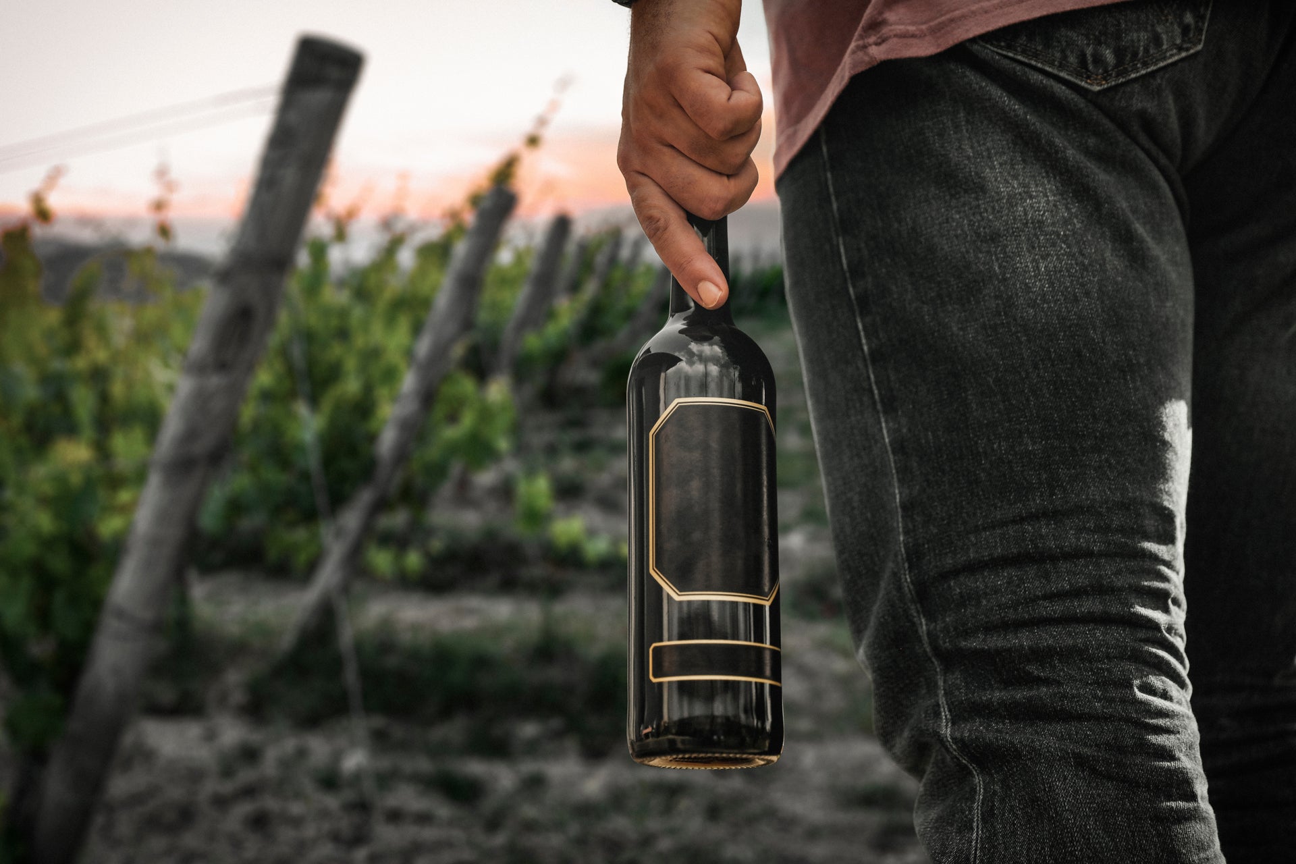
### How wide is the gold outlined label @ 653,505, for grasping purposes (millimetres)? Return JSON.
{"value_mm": 69}

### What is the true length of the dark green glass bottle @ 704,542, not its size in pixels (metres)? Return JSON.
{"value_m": 0.270}

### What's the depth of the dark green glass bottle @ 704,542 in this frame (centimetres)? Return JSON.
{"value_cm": 77.2}

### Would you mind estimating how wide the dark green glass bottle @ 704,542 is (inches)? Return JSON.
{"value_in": 2.8}

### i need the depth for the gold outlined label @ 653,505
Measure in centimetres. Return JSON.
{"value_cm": 78.7}

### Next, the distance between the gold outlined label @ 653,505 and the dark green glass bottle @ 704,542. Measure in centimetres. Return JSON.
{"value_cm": 3.3}

